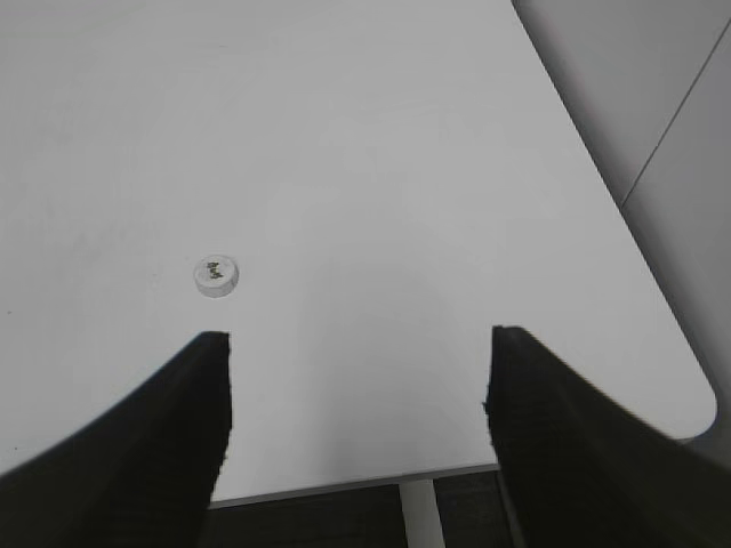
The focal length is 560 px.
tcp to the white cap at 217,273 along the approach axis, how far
Around 10.2 inches.
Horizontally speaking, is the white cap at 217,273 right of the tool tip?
No.
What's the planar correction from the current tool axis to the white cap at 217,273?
Left by 3.9 inches, down by 4.1 inches.
